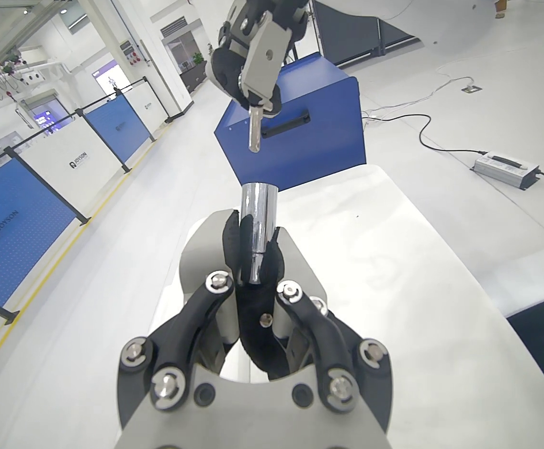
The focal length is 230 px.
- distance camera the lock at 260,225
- 11.3 centimetres.
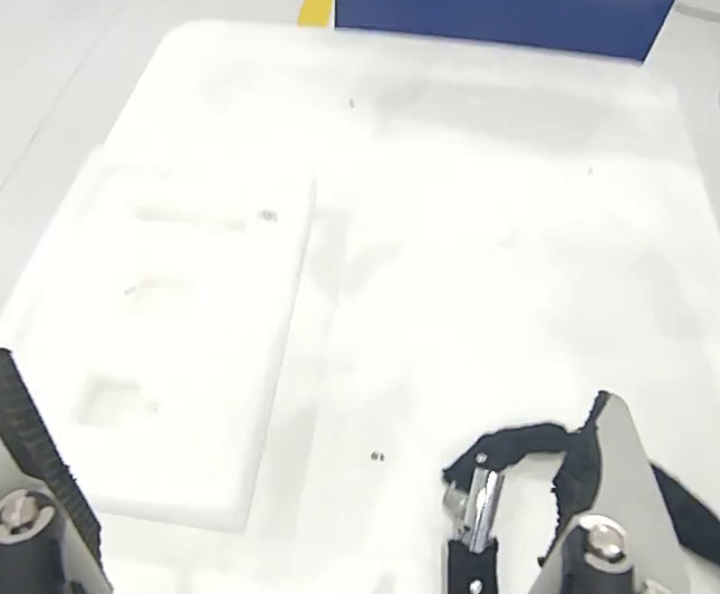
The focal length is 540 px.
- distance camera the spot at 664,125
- 60.7 centimetres.
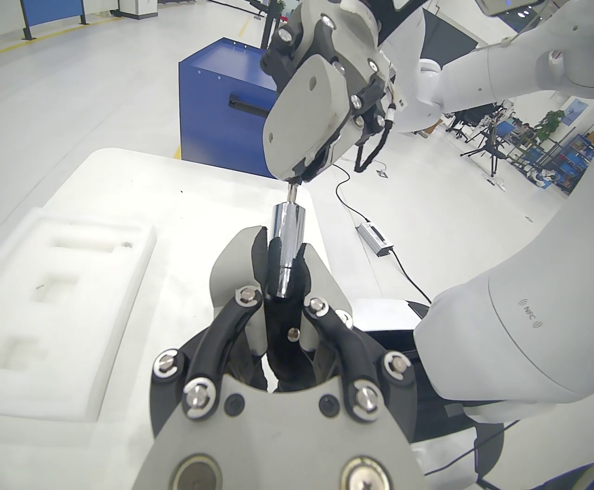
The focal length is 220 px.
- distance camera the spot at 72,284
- 30.8 centimetres.
